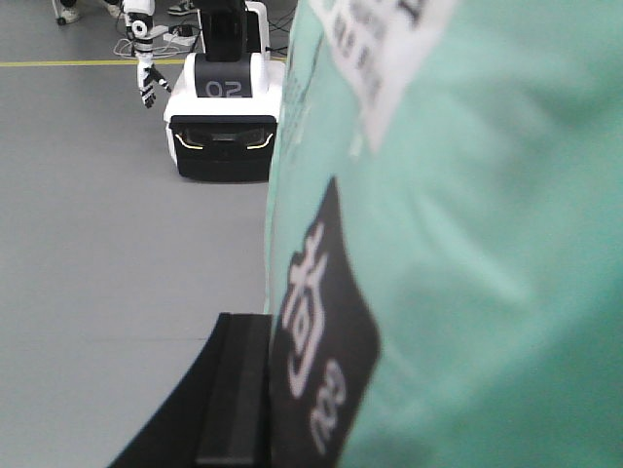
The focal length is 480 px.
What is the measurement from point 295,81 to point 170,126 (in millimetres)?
1755

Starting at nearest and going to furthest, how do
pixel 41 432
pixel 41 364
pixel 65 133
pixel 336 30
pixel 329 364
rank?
pixel 329 364 → pixel 336 30 → pixel 41 432 → pixel 41 364 → pixel 65 133

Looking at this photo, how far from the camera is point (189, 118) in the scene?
1.774 metres

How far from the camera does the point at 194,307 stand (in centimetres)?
144.2

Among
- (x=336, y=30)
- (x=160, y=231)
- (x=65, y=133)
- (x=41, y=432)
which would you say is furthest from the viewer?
(x=65, y=133)

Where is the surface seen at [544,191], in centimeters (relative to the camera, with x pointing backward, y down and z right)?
(-6.1, -0.3, 3.0)

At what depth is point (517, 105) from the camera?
2.68 inches

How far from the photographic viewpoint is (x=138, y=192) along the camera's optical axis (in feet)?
6.135

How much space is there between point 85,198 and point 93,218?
142mm

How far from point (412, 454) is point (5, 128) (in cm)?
263.8

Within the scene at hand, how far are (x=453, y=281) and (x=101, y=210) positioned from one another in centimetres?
189.6

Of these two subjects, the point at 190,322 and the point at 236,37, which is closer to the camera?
the point at 190,322

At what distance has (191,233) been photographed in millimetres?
1689

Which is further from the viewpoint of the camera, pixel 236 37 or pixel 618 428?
pixel 236 37

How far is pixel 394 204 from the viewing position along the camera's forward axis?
0.080 m

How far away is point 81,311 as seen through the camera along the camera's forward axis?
143.5cm

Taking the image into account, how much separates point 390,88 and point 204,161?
1.818 metres

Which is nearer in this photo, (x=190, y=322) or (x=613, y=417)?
(x=613, y=417)

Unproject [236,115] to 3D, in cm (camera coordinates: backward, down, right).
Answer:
(-176.0, -37.4, -27.8)

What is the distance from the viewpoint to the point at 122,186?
189.7cm

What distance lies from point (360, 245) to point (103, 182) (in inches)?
79.61

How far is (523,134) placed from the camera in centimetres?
6.5

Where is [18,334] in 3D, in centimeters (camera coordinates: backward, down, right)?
(-137.1, 33.4, -83.2)
